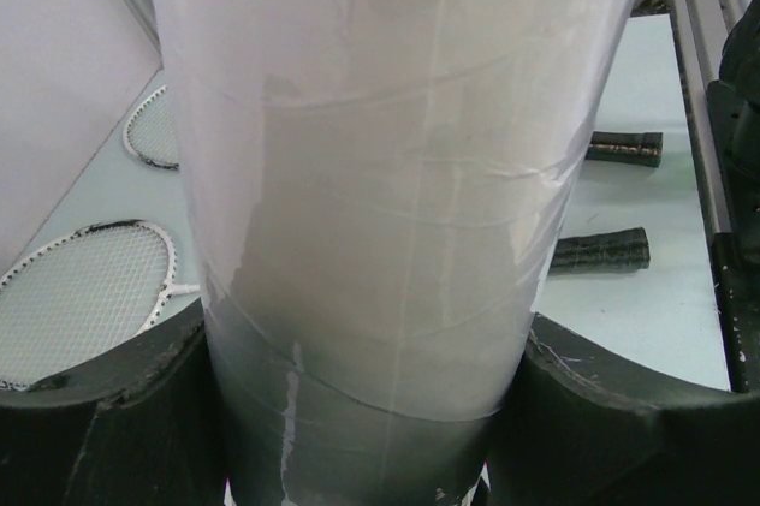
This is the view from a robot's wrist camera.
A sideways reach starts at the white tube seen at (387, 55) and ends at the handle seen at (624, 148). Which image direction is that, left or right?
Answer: right
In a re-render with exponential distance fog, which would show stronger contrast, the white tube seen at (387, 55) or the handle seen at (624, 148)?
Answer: the white tube
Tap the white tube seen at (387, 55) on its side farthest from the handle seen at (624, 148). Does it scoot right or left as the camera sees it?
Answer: right
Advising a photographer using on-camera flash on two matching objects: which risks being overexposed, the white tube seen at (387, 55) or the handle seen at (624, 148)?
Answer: the white tube
